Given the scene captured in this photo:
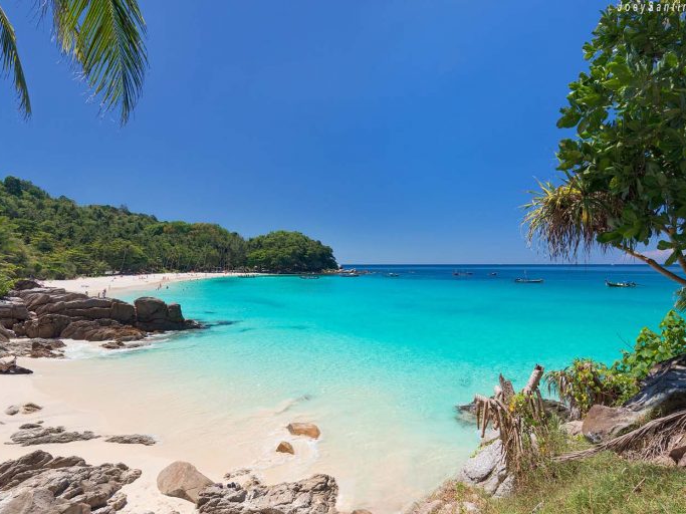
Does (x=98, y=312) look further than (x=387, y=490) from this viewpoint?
Yes

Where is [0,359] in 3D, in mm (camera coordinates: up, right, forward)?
(-3327, -11065, 11105)

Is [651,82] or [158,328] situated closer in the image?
[651,82]

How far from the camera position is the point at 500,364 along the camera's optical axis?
1376cm

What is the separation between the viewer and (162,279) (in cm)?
6010

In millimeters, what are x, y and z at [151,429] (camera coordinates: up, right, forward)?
(-3688, -4111, 7396)

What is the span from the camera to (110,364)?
12540mm

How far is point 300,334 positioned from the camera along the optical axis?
2027 centimetres

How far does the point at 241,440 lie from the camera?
711 centimetres

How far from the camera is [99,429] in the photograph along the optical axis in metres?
7.16

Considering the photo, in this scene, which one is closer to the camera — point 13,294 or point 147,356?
point 147,356

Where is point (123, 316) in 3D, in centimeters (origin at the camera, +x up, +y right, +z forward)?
(-319, -1172, 1837)

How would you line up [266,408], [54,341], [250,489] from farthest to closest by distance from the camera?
[54,341] > [266,408] > [250,489]

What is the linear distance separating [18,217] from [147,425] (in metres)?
82.0

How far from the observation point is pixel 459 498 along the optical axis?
4116mm

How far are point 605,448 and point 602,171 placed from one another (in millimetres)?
2969

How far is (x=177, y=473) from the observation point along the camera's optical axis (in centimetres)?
498

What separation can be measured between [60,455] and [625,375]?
924 cm

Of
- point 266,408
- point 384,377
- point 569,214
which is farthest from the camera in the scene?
point 384,377

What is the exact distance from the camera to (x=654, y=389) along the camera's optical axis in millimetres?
4366

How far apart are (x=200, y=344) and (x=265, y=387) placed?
24.2 feet

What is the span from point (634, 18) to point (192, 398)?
35.7 feet

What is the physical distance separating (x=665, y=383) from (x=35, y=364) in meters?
16.5
